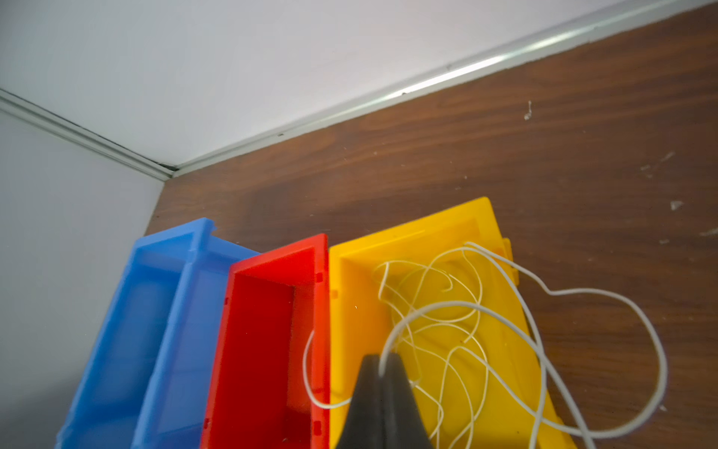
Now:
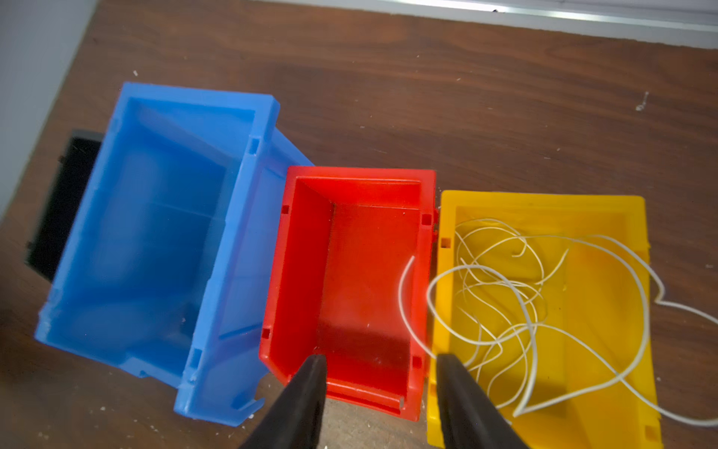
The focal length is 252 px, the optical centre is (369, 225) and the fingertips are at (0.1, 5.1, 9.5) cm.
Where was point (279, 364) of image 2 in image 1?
out of view
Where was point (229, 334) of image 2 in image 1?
[177, 430]
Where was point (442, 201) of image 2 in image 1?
[330, 256]
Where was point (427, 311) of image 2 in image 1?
[327, 368]
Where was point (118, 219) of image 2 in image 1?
[125, 342]
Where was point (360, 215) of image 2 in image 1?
[308, 290]
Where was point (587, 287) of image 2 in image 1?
[500, 303]
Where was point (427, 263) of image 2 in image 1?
[322, 318]
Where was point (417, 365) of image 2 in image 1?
[318, 431]
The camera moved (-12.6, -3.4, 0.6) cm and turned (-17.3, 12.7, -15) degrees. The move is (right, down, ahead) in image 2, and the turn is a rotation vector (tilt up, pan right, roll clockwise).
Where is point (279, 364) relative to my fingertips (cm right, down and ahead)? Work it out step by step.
Match in image 1: out of view, so can't triangulate
Depth ≈ 20.2 cm
Right of the camera ≈ -7.3 cm
Down from the camera ≈ 10.4 cm
Offset = (right, down, depth) − fingertips = (-7.3, 10.4, 20.2) − (0.1, 5.1, 9.5) = (-7.4, 5.3, 10.7) cm
Would closing now pinch that exact spot? no
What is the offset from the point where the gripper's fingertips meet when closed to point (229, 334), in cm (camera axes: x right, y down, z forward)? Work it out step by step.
Match in image 1: (177, 430)
Lens distortion: small
Corrected for the turn = (177, 430) rotated by (17.3, -12.7, 15) degrees = (71, 294)
Parallax in x = 71 − 229 = -158 px
Pixels from centre = 71 − 369 = -298 px
Depth = (focal length × move right − pixels from centre × move ahead) / parallax = (252 × (-12.6) − (-298) × 0.6) / (-158) = (-3175.2 − (-178.8)) / (-158) = -2996.4 / (-158) = 19.0 cm
Right of the camera ≈ -10.7 cm
Down from the camera ≈ 7.7 cm
Offset = (right, down, depth) − fingertips = (-10.7, 7.7, 19.0) − (0.1, 5.1, 9.5) = (-10.8, 2.6, 9.5) cm
Would closing now pinch that exact spot? no
